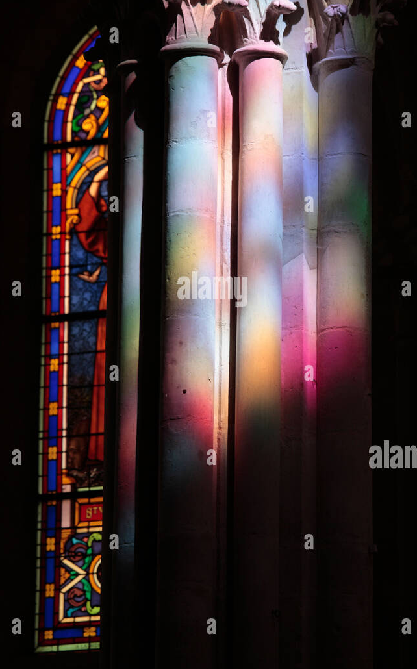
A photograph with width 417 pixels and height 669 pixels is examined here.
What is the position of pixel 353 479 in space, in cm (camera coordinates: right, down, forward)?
(60, 60, 814)

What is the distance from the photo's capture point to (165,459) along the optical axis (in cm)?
795

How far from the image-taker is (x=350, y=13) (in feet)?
28.1

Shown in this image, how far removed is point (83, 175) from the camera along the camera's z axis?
1535 cm

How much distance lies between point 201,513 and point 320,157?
5.53 ft

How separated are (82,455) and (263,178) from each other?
683 cm

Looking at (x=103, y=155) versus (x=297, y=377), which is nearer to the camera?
(x=297, y=377)

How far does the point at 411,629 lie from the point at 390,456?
1086 mm

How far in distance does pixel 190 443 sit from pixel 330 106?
1.65 meters

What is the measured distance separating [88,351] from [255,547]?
7.25 m

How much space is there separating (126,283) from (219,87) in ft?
3.08

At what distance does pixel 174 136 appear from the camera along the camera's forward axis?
27.0ft

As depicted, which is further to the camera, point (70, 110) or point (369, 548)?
point (70, 110)

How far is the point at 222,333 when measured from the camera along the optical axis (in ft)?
26.7

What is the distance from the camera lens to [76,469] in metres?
14.7

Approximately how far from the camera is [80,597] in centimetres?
1435

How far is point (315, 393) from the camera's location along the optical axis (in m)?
8.24

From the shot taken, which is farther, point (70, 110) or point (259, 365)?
point (70, 110)

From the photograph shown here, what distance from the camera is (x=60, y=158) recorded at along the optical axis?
606 inches

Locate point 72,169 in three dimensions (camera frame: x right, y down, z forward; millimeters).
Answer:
(-1070, -1300, 15344)

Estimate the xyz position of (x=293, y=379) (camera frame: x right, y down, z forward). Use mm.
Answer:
(357, 189, 8165)
